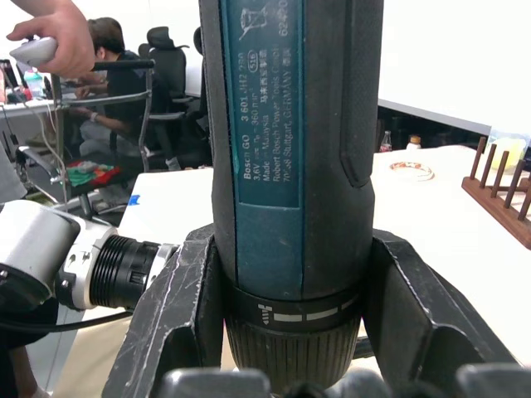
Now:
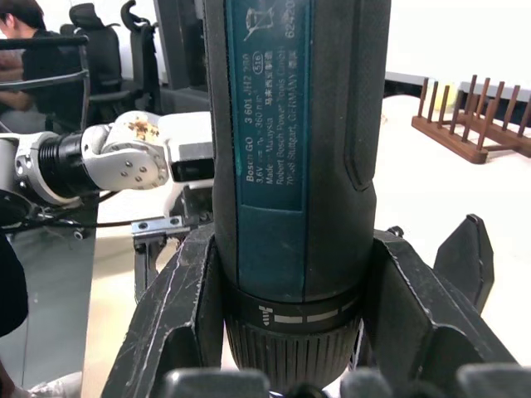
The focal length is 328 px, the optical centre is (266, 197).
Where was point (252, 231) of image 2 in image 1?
moved
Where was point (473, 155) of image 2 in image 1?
[528, 239]
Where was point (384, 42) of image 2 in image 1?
on the gripper
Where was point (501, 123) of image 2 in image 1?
out of view
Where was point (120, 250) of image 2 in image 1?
hidden
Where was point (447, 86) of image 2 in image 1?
[510, 147]
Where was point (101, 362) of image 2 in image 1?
out of view
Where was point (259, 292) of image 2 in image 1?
on the gripper
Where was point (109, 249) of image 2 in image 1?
hidden
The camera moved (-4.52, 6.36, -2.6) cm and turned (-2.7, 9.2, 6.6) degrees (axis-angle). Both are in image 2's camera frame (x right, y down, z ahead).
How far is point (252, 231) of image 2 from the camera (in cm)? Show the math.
Match in image 1: it moved, so can't triangulate
Depth ≈ 6.6 cm
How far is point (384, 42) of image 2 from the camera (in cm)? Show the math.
Match in image 1: it moves with the camera, so can't triangulate
Depth ≈ 6.1 cm
